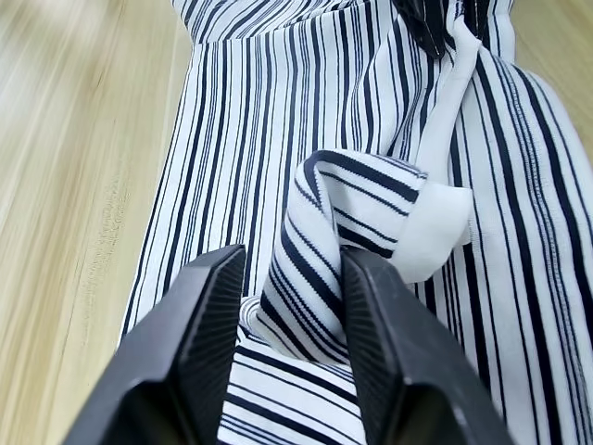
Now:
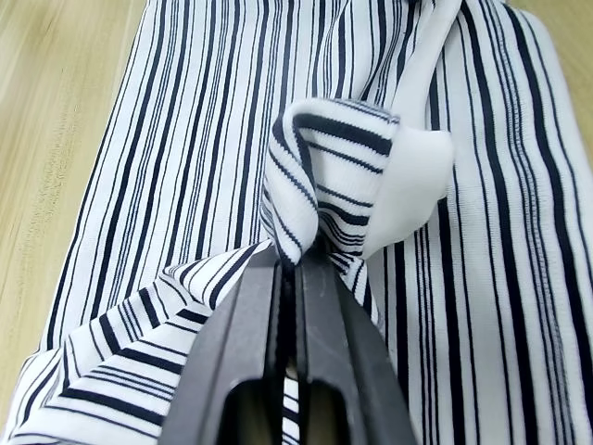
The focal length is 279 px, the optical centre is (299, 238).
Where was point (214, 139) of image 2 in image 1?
[255, 188]
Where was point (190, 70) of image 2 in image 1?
[230, 126]
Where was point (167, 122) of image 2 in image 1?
[212, 173]
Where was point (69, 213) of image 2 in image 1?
[128, 254]
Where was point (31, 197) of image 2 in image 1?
[93, 239]
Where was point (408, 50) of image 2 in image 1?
[429, 104]
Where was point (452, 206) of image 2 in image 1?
[477, 249]
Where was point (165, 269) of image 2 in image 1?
hidden
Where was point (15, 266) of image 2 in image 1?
[80, 302]
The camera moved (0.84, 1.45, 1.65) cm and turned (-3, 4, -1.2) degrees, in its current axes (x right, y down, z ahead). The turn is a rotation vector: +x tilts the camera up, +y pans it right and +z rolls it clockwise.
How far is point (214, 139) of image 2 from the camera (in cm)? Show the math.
Same point in image 1: (255, 188)
Lens distortion: small
With the camera's turn undone = (255, 188) rotated by (3, -4, 1.2) degrees = (235, 171)
Shift in y = 171 - 139 = 32 px
Pixels from centre = 171 - 238 = -67 px
Depth = (focal length * move down - pixels from centre * move ahead) / shift = (279 * 1.45 - (-67) * 1.65) / 32 = (404.55 - (-110.55)) / 32 = 515.1 / 32 = 16.1 cm
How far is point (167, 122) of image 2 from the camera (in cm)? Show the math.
Same point in image 1: (212, 173)
Lens distortion: small
With the camera's turn undone = (212, 173) rotated by (3, -4, 1.2) degrees = (190, 153)
Shift in y = 153 - 122 = 31 px
Pixels from centre = 153 - 238 = -85 px
Depth = (focal length * move down - pixels from centre * move ahead) / shift = (279 * 1.45 - (-85) * 1.65) / 31 = (404.55 - (-140.25)) / 31 = 544.8 / 31 = 17.6 cm
